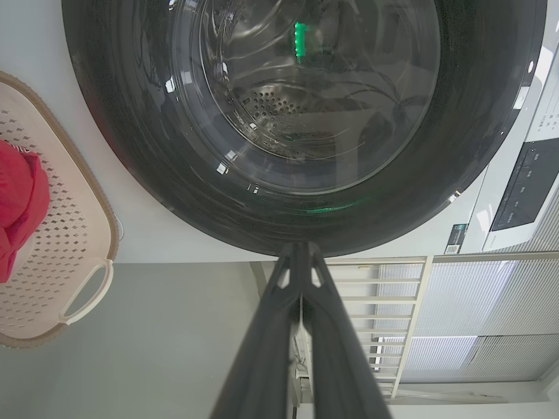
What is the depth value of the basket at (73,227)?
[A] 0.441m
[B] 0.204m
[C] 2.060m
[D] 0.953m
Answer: [A] 0.441m
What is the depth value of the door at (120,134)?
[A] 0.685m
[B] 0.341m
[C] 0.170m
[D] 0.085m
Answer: [B] 0.341m
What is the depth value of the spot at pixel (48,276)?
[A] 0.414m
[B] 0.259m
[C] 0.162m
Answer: [A] 0.414m
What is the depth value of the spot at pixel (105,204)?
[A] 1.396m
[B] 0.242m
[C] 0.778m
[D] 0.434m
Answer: [D] 0.434m
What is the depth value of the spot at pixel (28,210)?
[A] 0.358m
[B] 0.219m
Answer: [A] 0.358m
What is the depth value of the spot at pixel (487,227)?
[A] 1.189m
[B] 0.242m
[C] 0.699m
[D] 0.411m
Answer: [D] 0.411m
